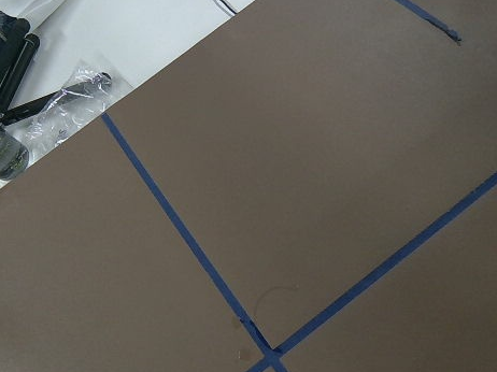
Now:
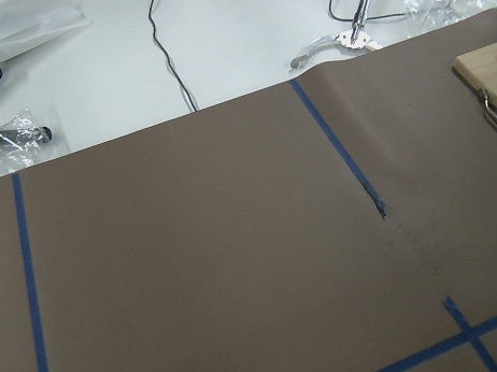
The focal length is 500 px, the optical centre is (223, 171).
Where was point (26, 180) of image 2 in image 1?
[115, 116]
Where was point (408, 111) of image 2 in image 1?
out of view
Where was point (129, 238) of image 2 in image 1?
[230, 134]
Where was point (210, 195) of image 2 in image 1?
[289, 75]
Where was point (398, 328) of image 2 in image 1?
out of view
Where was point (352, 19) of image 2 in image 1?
out of view
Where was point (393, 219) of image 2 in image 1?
[468, 42]
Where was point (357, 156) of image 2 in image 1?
out of view
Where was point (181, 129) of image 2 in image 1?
[238, 27]
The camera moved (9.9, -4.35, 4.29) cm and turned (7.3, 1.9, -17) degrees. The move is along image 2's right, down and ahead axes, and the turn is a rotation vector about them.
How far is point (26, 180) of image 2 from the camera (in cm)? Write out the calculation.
Same point in image 1: (115, 116)
Lens distortion: small
With the camera's turn undone = (115, 116) rotated by (-7.3, -1.9, 17) degrees = (110, 147)
Disparity in x = 110 - 26 = 84 px
Pixels from centre = 110 - 223 = -113 px
Depth = (focal length · move right - pixels from centre · move ahead) / disparity = (500 · 9.9 - (-113) · 4.29) / 84 = (4950 - (-484.77)) / 84 = 5434.77 / 84 = 64.7 cm
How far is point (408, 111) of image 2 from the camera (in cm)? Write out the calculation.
Same point in image 1: out of view, so can't triangulate
Estimated depth ≈ 66.5 cm
